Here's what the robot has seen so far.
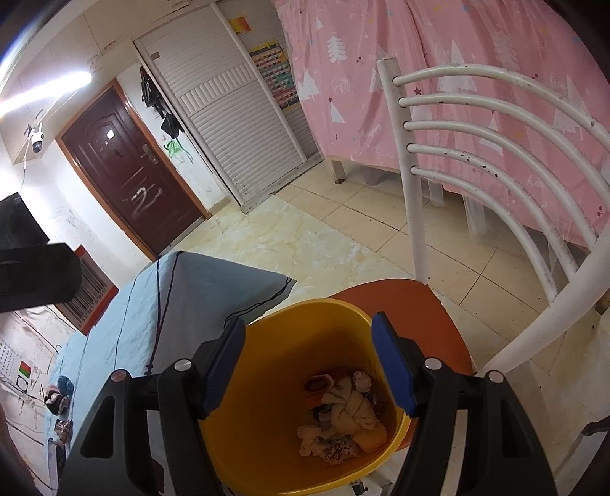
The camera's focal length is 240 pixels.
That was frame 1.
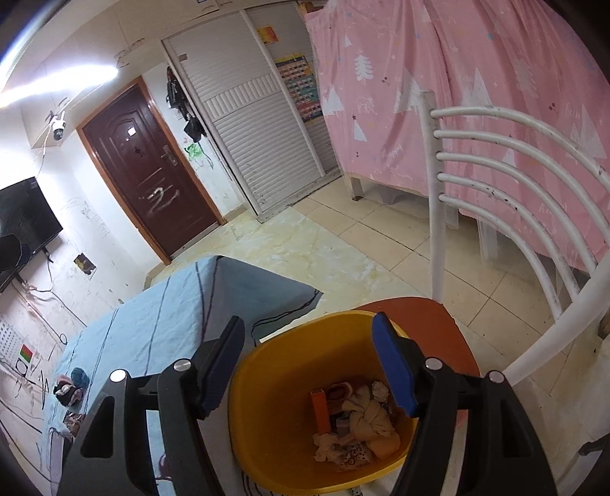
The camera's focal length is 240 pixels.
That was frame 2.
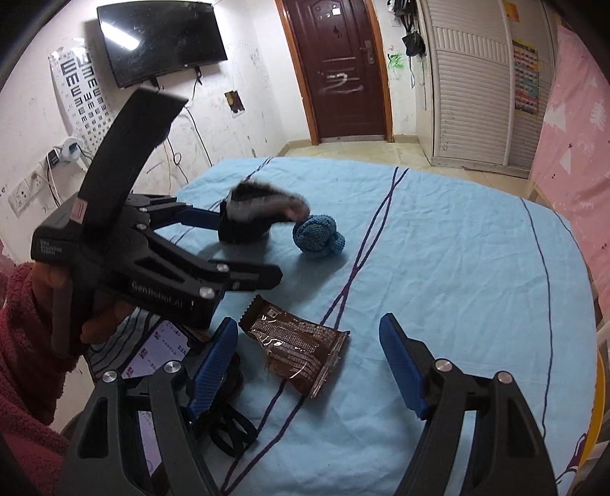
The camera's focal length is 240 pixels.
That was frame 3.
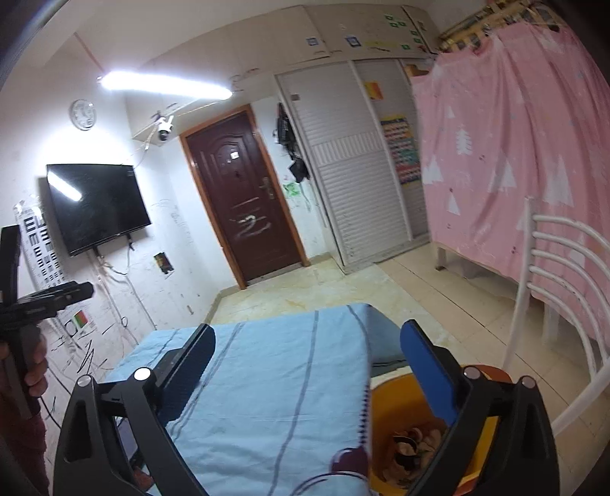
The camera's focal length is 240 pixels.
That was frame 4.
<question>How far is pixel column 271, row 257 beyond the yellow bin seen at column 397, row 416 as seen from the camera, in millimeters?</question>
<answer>2427 millimetres.</answer>
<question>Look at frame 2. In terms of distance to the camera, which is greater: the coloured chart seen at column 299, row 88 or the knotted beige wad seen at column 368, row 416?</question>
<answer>The coloured chart.</answer>
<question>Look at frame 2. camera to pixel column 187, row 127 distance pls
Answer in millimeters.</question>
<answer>1513 millimetres.</answer>
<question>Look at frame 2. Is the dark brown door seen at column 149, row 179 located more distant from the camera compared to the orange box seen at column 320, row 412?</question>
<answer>Yes.</answer>
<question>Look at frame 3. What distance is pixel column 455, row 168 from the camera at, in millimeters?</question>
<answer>1606 millimetres.</answer>
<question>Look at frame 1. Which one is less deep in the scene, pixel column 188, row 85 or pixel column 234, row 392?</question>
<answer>Pixel column 234, row 392.</answer>
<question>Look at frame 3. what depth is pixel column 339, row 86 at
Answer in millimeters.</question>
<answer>1873 millimetres.</answer>
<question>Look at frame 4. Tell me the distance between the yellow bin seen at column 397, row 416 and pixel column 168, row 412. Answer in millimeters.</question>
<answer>424 millimetres.</answer>
